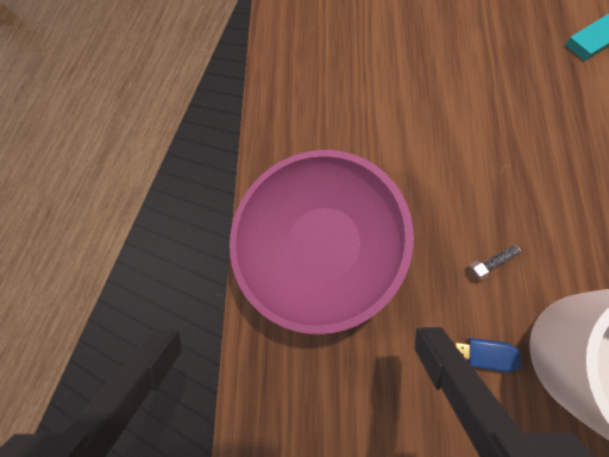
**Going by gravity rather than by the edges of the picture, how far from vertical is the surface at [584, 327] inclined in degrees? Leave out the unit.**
0

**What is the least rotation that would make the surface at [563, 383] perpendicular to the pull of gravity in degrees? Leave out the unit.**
88

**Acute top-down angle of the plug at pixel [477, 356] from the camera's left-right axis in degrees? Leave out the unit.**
6

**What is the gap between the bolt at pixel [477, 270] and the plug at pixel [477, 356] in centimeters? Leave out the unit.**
3

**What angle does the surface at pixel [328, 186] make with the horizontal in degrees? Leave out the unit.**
38

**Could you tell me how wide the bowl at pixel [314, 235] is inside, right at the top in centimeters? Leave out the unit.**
10

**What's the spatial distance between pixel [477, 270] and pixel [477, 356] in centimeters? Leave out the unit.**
5

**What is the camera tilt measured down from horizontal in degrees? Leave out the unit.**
70

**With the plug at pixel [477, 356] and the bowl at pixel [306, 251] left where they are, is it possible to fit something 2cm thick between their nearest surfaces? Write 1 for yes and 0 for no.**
1

